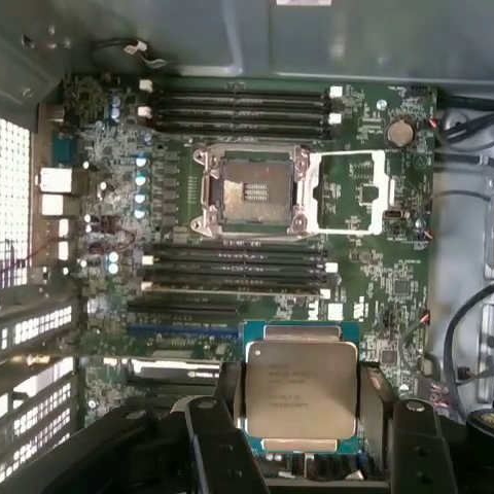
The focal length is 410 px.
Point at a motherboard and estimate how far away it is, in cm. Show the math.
Location: (249, 200)
Edge pixels: (75, 249), (427, 253)
Span in the image = sqrt((427 - 75)**2 + (253 - 249)**2) = 352 px
Real span ~ 28.7 cm
Distance = focal length * real span / span in the image = 410 * 28.7 / 352 = 33.4 cm
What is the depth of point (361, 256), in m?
0.333
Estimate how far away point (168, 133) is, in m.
0.328
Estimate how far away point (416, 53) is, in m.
0.280
